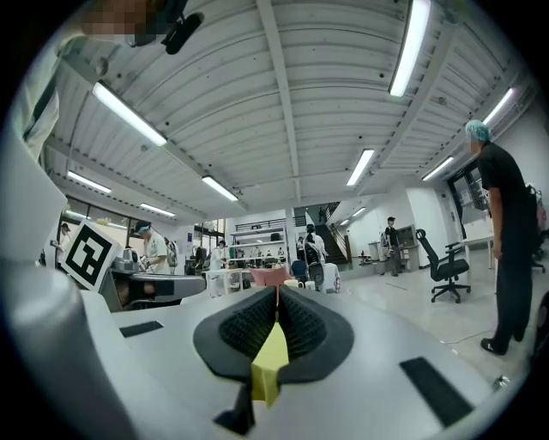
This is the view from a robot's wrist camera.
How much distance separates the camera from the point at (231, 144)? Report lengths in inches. It's 85.1 in away.
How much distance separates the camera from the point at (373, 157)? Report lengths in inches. It's 104.2 in away.
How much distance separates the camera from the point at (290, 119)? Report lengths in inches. It's 64.6 in away.
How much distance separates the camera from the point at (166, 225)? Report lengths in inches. It's 200.7 in away.
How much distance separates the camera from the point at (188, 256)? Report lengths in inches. It's 228.1 in away.
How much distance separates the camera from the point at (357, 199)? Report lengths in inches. It's 177.5 in away.
